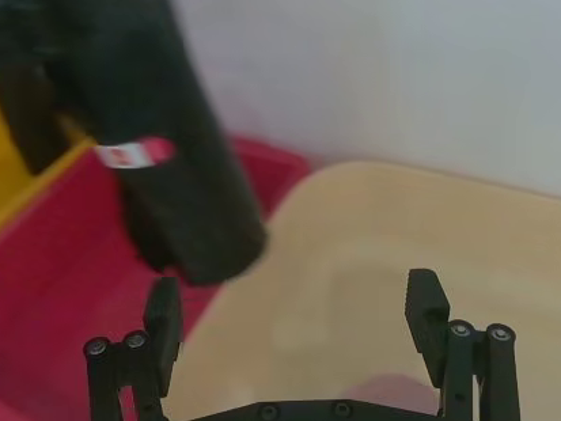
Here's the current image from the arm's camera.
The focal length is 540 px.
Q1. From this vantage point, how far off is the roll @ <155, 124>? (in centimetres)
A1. 18.6 centimetres

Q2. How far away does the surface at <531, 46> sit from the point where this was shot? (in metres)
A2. 0.266 metres

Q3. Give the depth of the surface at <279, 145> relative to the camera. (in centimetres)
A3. 41.8 centimetres

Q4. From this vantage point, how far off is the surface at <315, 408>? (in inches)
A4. 4.5 inches

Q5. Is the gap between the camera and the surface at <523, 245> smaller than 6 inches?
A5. No

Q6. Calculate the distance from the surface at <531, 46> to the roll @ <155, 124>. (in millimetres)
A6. 195 millimetres

